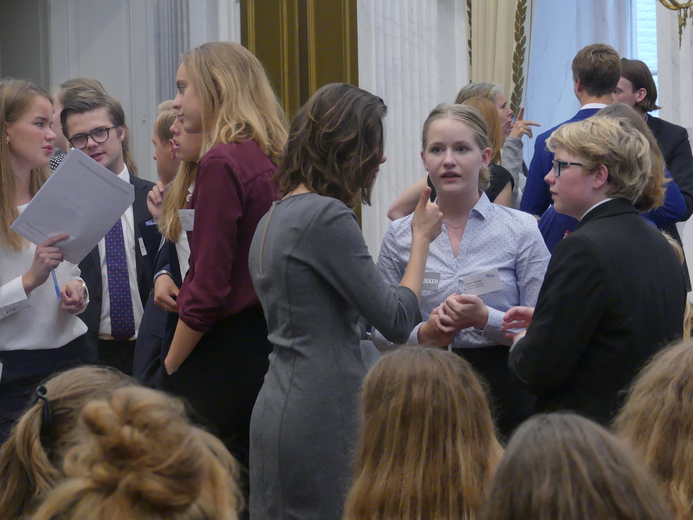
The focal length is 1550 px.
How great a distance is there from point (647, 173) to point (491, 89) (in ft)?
13.1

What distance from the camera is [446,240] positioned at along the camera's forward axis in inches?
204

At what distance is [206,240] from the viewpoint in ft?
13.8

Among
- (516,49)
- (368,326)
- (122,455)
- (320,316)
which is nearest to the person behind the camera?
(122,455)

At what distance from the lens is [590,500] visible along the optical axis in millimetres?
1912

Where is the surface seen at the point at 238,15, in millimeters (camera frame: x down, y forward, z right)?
(-2093, 13312, -929)

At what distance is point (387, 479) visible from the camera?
292 cm

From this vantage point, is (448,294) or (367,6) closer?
(448,294)

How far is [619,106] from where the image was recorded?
19.1 feet

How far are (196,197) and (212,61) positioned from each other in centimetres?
46

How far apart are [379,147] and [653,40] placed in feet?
29.8

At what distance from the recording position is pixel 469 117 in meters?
5.23

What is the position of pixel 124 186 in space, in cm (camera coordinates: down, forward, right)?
(-26, 561, -80)

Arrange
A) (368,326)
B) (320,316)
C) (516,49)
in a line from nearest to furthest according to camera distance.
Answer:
(320,316) < (368,326) < (516,49)

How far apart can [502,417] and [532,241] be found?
0.59m

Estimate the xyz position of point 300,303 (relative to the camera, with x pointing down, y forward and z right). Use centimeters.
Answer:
(11, 383, -11)

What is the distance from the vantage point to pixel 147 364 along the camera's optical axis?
17.7 ft

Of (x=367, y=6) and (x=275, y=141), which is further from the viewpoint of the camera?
(x=367, y=6)

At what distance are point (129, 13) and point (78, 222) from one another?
8457 mm

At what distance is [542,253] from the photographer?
5.04 metres

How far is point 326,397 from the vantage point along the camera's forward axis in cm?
379

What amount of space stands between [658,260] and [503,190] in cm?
267

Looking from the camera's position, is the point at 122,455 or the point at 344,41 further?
the point at 344,41
